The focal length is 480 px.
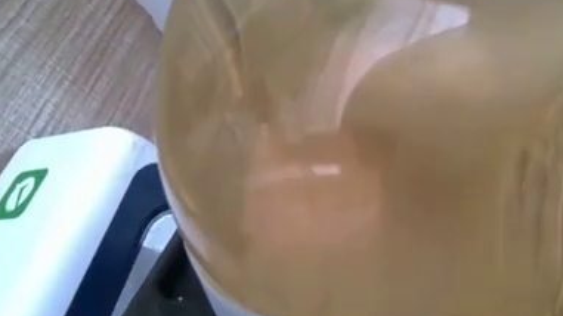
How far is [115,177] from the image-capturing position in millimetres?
144

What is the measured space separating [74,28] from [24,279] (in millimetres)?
112

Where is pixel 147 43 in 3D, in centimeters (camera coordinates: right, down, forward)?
(-6.0, -5.2, 23.0)

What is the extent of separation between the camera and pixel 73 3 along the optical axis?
206 mm

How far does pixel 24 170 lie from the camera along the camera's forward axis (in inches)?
6.42

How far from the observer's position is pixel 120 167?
0.146m

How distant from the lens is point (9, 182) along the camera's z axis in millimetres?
162

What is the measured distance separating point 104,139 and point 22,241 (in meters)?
0.036

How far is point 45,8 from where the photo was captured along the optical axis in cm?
19.6

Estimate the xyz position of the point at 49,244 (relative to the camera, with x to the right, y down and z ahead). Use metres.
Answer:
(-0.061, 0.023, 0.134)

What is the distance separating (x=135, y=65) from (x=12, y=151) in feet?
0.215

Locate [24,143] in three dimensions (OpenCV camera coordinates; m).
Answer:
(-0.086, -0.005, 0.175)

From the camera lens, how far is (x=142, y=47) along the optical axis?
0.746 feet

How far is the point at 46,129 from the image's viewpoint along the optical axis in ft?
0.616

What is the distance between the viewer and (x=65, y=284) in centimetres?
12.7
